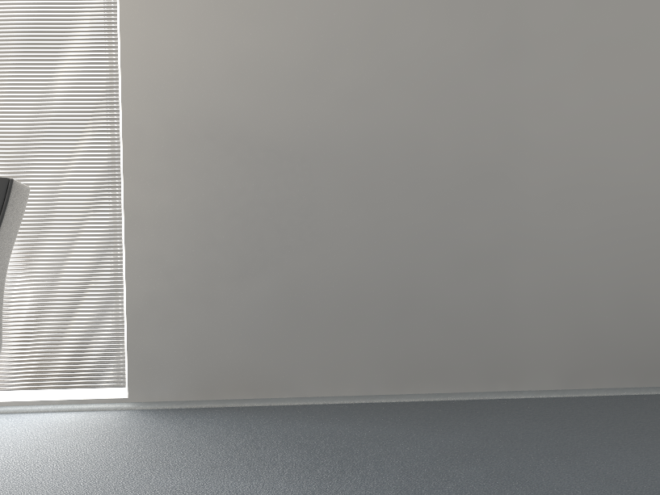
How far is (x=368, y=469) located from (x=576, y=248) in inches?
67.0

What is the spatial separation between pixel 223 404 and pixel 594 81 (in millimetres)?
2455

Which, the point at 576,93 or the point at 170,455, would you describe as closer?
the point at 170,455

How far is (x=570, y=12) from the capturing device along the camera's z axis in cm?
361

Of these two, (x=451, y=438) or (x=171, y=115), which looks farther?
(x=171, y=115)

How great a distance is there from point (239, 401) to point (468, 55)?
2.06 metres

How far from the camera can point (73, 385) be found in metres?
3.58

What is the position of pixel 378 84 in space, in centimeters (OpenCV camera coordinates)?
(24, -81, 355)

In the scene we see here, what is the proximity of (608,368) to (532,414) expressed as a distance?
24.3 inches

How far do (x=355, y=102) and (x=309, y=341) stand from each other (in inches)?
47.5

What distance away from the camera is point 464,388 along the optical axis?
144 inches

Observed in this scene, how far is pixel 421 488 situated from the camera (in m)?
2.46

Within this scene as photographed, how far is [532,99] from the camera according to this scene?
142 inches

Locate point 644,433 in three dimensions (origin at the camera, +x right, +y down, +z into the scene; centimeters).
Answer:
(130, 77, 305)

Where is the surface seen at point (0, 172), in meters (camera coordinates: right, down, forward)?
(-1.64, -0.37, 3.51)

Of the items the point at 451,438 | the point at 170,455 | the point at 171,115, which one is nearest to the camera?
the point at 170,455

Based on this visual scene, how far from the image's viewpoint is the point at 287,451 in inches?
112

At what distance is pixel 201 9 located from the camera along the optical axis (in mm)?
3476

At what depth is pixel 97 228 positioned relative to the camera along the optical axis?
355 centimetres

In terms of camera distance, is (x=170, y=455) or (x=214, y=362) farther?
(x=214, y=362)

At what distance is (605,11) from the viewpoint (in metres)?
3.62

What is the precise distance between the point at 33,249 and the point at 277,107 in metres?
1.41

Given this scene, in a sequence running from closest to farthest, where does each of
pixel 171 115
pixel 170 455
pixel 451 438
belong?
1. pixel 170 455
2. pixel 451 438
3. pixel 171 115
